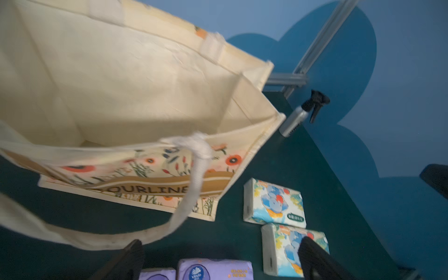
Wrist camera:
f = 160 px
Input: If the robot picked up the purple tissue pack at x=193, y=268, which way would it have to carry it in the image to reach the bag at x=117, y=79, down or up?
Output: up
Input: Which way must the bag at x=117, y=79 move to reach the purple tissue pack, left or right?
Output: right
